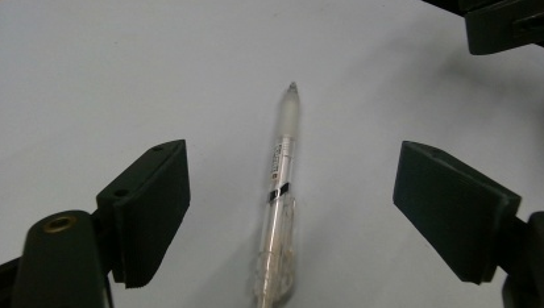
Which is farther away in this picture, the point at (297, 104) or the point at (407, 231)?
point at (297, 104)
Which is closer to the camera if you compare the point at (84, 170) and the point at (304, 75)?
point at (84, 170)
Give the depth of the point at (258, 165) relative to the camera. In millimetres, please. Leave out the unit.
164
Which is closer: the point at (491, 240), the point at (312, 213)?
point at (491, 240)
